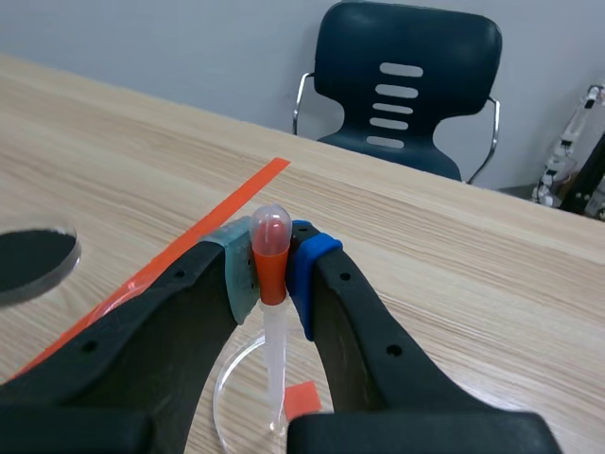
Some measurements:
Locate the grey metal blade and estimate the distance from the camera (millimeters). not in this picture
